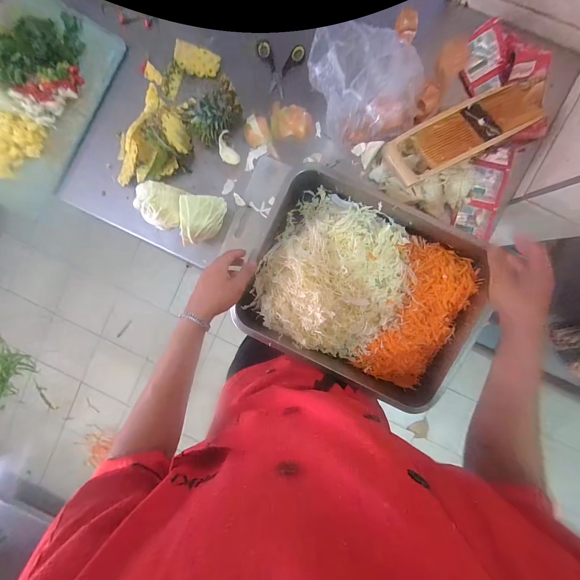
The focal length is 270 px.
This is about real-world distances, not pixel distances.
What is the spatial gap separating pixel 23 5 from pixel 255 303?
2.390 feet

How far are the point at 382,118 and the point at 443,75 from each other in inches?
5.25

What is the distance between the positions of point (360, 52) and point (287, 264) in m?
0.368

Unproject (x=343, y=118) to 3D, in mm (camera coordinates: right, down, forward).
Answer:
(96, -307, 476)

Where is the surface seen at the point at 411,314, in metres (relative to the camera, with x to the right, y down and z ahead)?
(0.241, 0.048, 0.528)

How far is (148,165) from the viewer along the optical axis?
1.793 ft

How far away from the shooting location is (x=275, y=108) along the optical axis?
538mm

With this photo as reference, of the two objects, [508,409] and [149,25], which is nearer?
[508,409]

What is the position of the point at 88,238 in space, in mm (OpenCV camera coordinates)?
(-1145, -296, 1516)

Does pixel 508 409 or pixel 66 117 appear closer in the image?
pixel 508 409

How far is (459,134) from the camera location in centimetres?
49.0

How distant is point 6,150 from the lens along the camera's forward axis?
0.548 meters

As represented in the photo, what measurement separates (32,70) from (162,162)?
0.296 metres

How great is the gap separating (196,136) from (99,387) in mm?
2209

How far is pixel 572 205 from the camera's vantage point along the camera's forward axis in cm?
51.1

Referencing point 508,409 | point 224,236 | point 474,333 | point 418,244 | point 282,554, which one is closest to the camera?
point 282,554

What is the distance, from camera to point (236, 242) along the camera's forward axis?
58.7cm

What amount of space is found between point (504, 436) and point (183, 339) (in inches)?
18.26

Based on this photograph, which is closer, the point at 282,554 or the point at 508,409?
the point at 282,554

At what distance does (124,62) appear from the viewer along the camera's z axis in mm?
561

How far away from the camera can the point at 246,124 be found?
0.534 m

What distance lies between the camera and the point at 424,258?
0.525m

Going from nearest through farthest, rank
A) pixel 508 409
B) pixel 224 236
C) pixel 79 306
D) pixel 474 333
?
1. pixel 508 409
2. pixel 474 333
3. pixel 224 236
4. pixel 79 306
